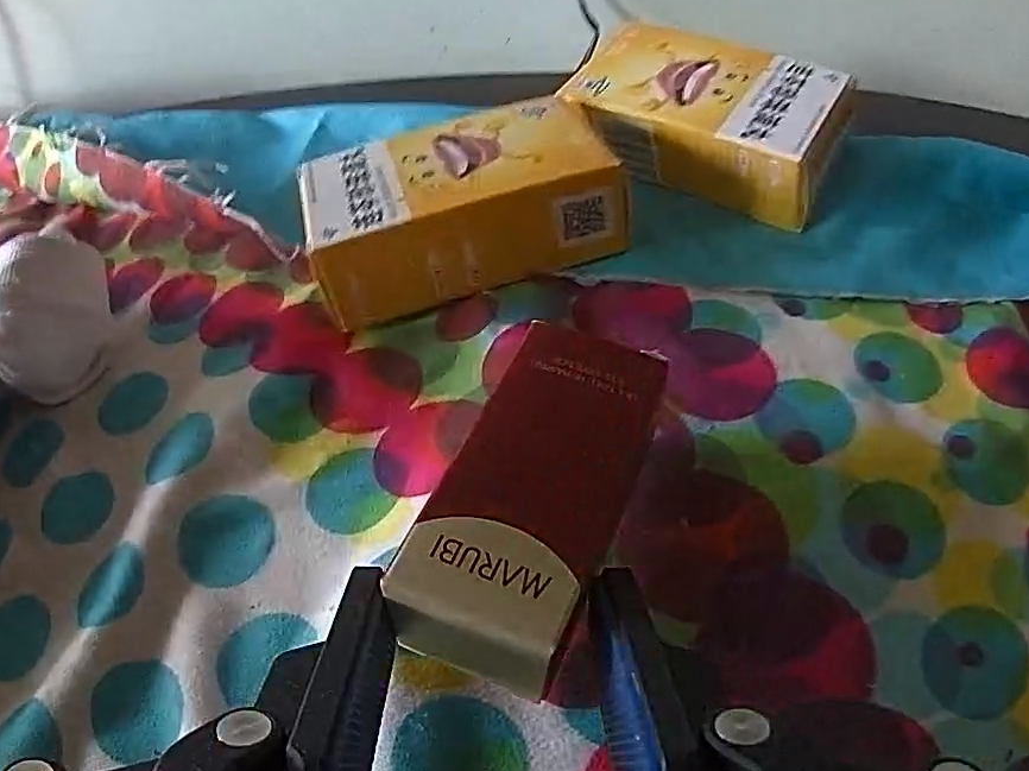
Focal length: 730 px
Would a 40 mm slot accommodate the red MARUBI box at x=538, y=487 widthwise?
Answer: Yes.
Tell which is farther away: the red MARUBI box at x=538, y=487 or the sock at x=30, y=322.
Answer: The sock.
